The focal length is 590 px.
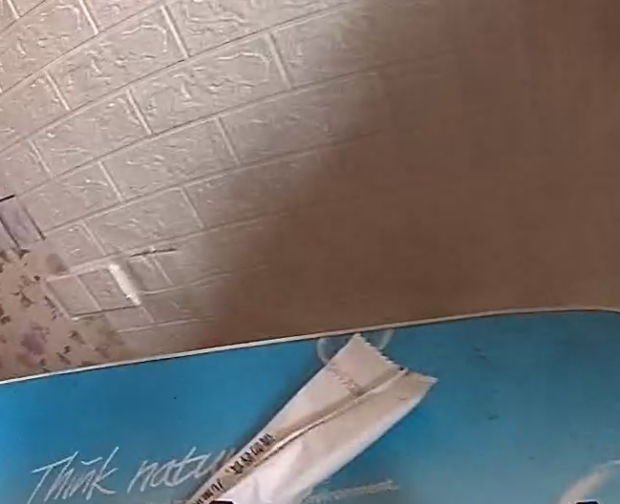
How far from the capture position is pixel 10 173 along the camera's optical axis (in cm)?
81.7

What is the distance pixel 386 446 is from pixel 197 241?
25.16 inches

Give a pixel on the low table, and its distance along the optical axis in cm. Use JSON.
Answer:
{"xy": [589, 408], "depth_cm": 17.9}

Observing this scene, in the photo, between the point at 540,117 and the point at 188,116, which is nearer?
the point at 540,117

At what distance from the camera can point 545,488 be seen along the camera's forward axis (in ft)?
0.533

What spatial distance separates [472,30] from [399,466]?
46.7cm

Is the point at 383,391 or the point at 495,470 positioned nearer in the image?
the point at 495,470

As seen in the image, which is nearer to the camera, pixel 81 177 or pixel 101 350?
pixel 81 177

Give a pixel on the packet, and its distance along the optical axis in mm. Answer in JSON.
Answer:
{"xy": [324, 435], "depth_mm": 191}

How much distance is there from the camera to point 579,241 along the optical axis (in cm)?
64.1

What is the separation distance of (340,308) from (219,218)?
0.211 meters

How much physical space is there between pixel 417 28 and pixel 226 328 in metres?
0.551

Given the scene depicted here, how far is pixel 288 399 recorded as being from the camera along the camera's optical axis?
0.240m

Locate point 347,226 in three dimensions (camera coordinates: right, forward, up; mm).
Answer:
(45, 725, 31)

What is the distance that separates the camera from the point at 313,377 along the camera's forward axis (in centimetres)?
22.3

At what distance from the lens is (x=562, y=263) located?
66.8cm

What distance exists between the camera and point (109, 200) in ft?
2.633

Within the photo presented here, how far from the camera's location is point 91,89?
2.262 ft

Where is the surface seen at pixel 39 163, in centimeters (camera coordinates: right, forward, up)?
(-39.6, 78.9, 14.1)
